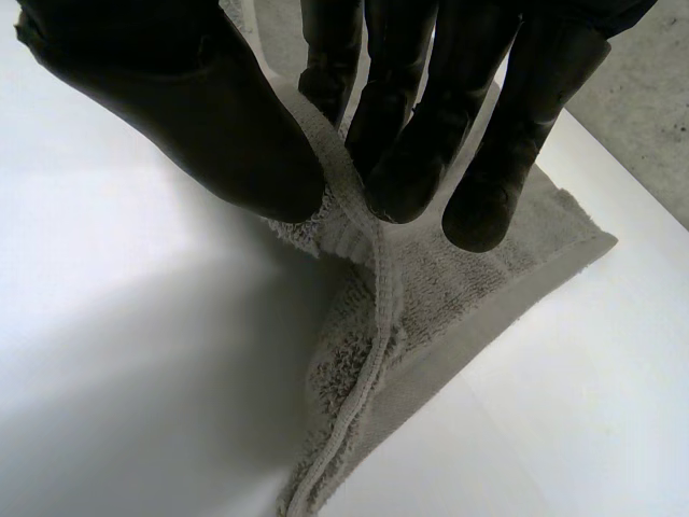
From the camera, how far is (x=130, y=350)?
14.8 cm

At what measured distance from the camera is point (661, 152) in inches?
22.39

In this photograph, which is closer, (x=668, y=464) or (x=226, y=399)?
(x=226, y=399)

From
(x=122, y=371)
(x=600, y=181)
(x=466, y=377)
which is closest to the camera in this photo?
(x=122, y=371)

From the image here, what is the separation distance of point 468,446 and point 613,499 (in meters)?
0.092

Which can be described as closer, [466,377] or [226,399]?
[226,399]

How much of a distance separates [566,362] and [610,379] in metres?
0.039

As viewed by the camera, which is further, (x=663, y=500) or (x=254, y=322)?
(x=663, y=500)

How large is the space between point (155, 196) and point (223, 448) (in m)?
0.109

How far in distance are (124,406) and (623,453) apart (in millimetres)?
258

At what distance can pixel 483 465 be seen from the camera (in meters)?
0.190

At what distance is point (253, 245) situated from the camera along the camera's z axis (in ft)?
0.633

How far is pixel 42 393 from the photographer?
0.131 meters

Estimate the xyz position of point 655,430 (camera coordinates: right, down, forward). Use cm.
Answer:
(19.6, 10.9, 26.1)

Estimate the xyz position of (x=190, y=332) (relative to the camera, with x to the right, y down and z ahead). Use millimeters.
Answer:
(-57, 29, 161)

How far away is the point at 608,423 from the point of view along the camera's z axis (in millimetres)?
243

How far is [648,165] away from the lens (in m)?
0.582

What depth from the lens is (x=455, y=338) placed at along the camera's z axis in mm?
218

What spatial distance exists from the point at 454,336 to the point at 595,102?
0.568 m

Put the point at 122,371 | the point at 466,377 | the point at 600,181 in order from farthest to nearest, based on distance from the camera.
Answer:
the point at 600,181 > the point at 466,377 > the point at 122,371

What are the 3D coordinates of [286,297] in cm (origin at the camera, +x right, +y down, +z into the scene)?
(-2.3, 1.9, 18.6)

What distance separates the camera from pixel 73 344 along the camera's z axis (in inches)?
5.59

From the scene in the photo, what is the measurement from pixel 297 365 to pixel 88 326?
0.252ft
